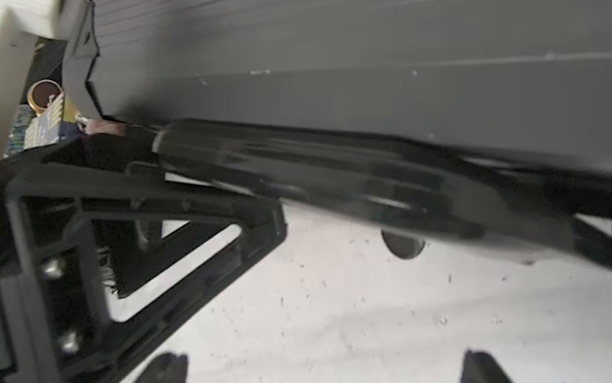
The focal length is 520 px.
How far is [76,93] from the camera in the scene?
24.4 centimetres

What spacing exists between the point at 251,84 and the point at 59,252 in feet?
0.238

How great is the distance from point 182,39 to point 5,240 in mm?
78

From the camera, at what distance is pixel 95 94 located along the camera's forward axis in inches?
8.95

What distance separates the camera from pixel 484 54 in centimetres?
8.8

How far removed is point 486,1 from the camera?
8.9 cm

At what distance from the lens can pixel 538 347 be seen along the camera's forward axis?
0.168 m

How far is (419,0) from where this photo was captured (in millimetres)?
101

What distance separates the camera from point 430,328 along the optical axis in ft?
0.655

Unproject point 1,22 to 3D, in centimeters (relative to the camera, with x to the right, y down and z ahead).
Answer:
(-9.9, -5.2, 16.5)

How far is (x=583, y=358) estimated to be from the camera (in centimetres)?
15.8

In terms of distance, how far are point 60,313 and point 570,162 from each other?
143 mm

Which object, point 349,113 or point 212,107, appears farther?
point 212,107

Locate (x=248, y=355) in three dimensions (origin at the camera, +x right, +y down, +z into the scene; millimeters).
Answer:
(-28, 74, 282)

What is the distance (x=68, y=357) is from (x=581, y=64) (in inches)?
5.99

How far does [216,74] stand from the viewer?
0.509ft

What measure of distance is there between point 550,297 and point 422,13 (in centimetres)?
10.7

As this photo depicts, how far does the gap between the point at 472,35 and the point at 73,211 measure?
125 mm

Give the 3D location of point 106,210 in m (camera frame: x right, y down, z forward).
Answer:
(-0.060, 0.004, 0.164)
